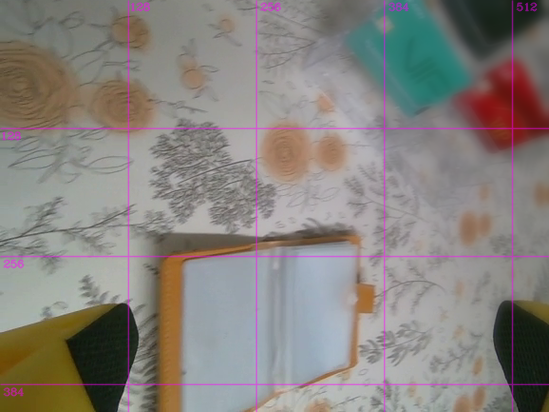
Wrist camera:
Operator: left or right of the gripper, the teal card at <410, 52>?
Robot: right
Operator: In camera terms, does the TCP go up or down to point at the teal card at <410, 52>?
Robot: up
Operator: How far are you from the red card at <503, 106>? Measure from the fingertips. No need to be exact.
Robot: ~0.28 m
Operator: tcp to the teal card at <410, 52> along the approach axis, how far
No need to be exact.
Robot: ~0.21 m
